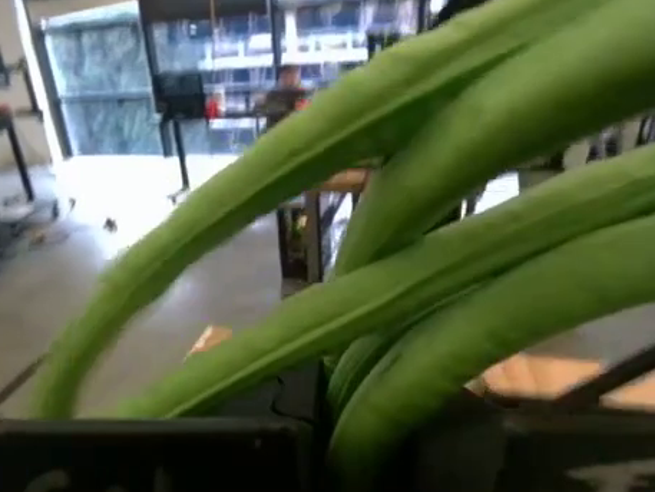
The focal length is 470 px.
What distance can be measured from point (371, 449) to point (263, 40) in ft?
15.21

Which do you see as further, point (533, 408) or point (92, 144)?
point (92, 144)

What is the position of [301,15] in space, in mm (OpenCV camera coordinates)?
(-239, -2051, 4111)

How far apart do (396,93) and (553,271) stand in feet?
0.11

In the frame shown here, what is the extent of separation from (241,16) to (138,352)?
3.29 m

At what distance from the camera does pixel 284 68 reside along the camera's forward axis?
4281 millimetres

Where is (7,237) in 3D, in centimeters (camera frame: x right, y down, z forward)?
(-248.2, -6.7, 335.8)

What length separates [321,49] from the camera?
4.18m

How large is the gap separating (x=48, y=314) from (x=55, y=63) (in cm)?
327.3

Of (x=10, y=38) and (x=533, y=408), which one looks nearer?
(x=533, y=408)

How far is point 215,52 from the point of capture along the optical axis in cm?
432.7

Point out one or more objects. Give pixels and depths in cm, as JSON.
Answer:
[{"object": "beans", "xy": [450, 257], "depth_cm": 6.7}]

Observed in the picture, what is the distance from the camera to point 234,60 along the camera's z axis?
4.33 meters

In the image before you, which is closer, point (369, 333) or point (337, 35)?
point (369, 333)

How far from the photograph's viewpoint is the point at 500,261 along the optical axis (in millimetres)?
67

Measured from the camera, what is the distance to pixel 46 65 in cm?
454.8

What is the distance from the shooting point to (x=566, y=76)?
0.06m

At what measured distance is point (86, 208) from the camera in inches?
164.33
